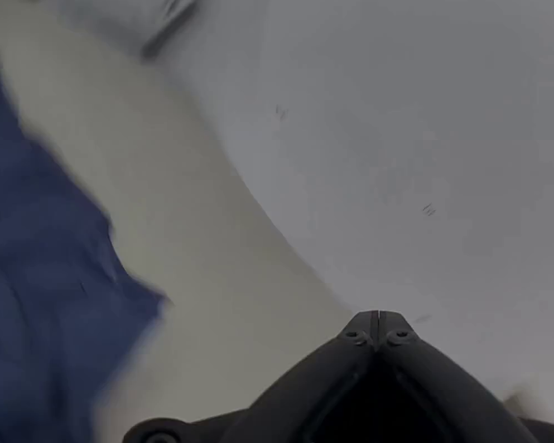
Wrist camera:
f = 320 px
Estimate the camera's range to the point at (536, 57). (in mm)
about 860 mm

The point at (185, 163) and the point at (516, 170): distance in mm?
about 1173 mm

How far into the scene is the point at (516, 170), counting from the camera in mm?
about 972 mm

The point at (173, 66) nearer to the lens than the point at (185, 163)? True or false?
false

